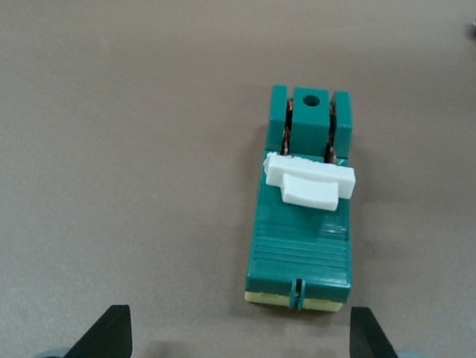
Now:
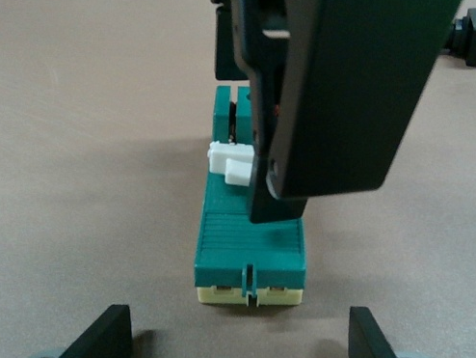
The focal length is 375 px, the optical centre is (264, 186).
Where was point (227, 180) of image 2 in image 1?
[285, 199]
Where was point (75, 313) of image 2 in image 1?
[132, 300]
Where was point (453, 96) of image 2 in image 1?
out of view
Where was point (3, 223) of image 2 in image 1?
[63, 203]
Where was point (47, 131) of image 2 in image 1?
[99, 107]
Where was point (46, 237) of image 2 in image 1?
[103, 222]
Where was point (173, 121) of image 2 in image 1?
[221, 105]
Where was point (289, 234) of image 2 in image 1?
[337, 252]
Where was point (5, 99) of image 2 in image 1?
[57, 68]
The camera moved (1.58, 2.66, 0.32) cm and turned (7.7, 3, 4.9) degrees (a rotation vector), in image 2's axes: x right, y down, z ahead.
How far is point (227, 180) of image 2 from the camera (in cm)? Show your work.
Same point in image 1: (285, 199)
Lens distortion: small
Corrected for the turn = (285, 199) rotated by (-7.7, -3, -4.9) degrees = (269, 249)
Shift in y = 249 - 180 = 69 px
Pixels from centre = 249 - 186 = 63 px
Depth = (focal length * move down - pixels from centre * move ahead) / shift = (375 * 2.66 - 63 * 0.32) / 69 = (997.5 - 20.16) / 69 = 977.34 / 69 = 14.2 cm
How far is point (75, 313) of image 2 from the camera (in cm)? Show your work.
Same point in image 1: (132, 300)
Lens distortion: small
Corrected for the turn = (132, 300) rotated by (-7.7, -3, -4.9) degrees = (115, 374)
Shift in y = 374 - 313 = 61 px
Pixels from centre = 374 - 186 = 188 px
Depth = (focal length * move down - pixels from centre * move ahead) / shift = (375 * 2.66 - 188 * 0.32) / 61 = (997.5 - 60.16) / 61 = 937.34 / 61 = 15.4 cm
